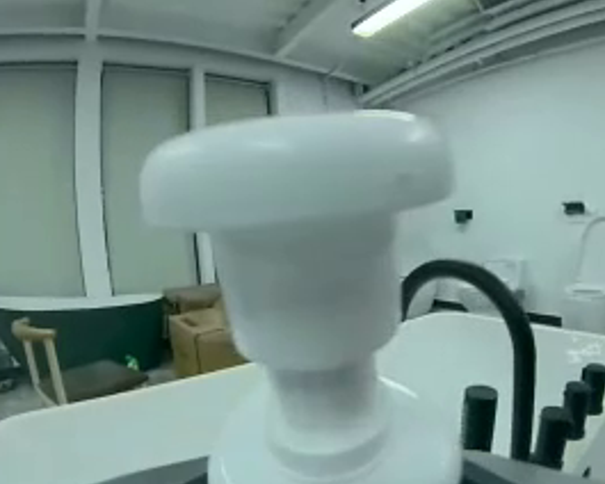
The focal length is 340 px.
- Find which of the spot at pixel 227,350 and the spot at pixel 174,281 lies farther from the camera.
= spot at pixel 174,281
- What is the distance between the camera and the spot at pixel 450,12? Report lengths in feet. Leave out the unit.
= 8.9
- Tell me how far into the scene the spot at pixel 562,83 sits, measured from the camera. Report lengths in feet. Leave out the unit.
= 7.9
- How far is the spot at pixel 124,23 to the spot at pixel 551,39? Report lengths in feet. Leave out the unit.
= 12.1
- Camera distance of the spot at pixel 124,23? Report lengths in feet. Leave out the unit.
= 8.6
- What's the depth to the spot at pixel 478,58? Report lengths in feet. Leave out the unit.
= 9.3
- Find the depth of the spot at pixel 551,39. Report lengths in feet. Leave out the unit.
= 7.9
